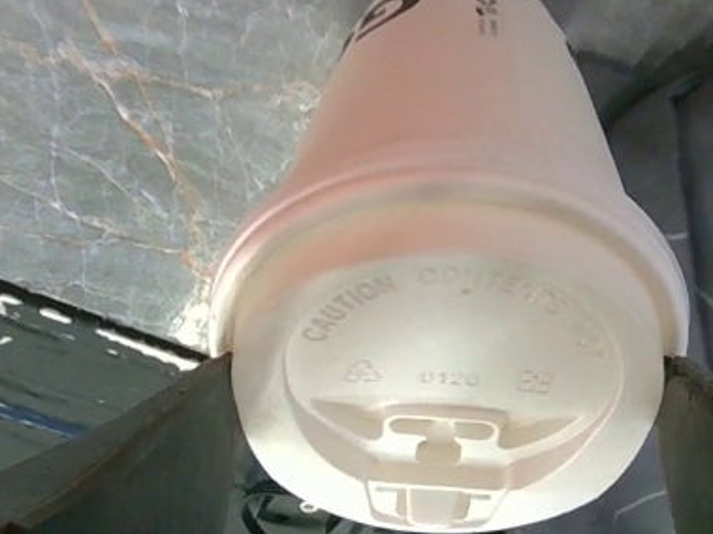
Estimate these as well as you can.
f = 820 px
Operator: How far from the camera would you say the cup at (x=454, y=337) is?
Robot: Approximately 0.130 metres.
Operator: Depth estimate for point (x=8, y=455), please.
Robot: The camera is 0.366 metres from point (x=8, y=455).
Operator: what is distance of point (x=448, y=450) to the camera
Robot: I'd say 0.145 metres.
